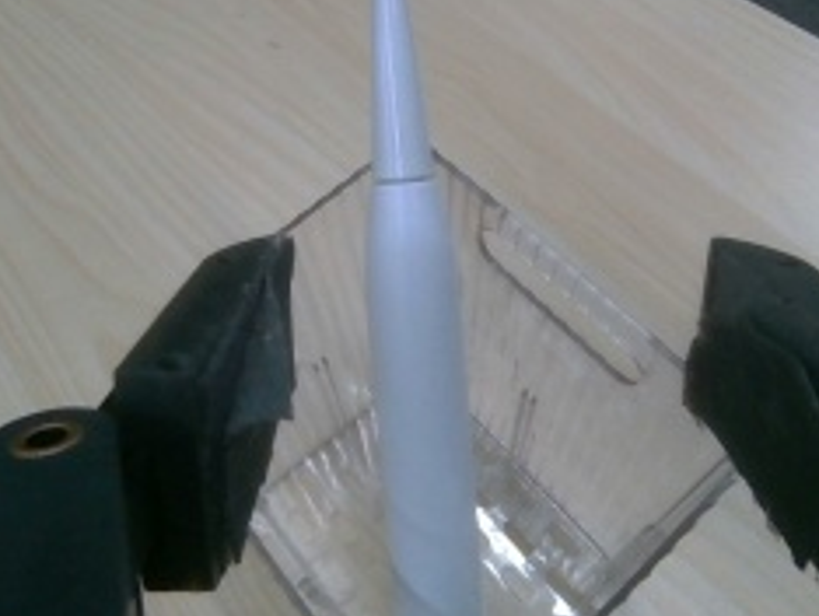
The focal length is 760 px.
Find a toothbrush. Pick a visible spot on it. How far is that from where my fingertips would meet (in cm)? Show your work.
Where the fingertips would meet: pixel (485, 296), depth ≈ 11.2 cm
Toothbrush: pixel (407, 257), depth ≈ 18.4 cm
Ahead = object depth - fingertip depth = 18.4 - 11.2 = 7.2 cm
Right of the fingertips ≈ -1.3 cm
Down from the fingertips ≈ -0.4 cm
Straight-line distance = √(ahead² + right² + down²) = √(7.2² + (-1.3)² + (-0.4)²) = 7.3 cm
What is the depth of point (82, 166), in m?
0.35
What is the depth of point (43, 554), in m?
0.05
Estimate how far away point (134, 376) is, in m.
0.07
